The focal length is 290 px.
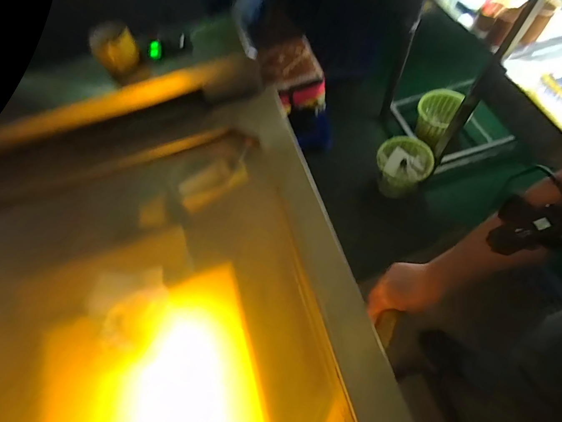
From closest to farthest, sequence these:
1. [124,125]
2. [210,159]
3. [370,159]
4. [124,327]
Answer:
[124,327], [124,125], [210,159], [370,159]

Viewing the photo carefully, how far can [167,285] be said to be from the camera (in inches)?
25.69

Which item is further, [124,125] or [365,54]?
[365,54]

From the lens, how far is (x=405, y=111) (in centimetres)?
156.6

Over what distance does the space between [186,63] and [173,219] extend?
372 millimetres

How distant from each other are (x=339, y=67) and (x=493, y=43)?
2.967 ft

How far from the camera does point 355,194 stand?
1.732 meters

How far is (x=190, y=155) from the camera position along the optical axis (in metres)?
0.759

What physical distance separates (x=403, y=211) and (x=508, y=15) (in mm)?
1055

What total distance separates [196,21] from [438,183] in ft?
4.344

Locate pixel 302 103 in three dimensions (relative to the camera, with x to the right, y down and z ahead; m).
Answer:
(0.100, -0.500, 1.363)

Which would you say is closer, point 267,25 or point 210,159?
point 210,159

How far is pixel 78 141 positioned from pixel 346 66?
1474 mm

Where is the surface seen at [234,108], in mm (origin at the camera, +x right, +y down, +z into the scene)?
(-114, -248, 712)

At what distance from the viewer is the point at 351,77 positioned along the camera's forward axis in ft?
5.627

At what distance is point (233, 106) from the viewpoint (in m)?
0.708

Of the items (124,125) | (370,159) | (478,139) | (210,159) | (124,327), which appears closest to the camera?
(124,327)

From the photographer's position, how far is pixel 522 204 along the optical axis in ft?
1.163

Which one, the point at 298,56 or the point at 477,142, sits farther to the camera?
the point at 477,142

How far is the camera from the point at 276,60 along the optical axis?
1.261m

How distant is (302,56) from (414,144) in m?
0.654

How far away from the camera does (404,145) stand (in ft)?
4.529

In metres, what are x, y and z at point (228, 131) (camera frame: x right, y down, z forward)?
(-0.117, -0.176, 0.653)
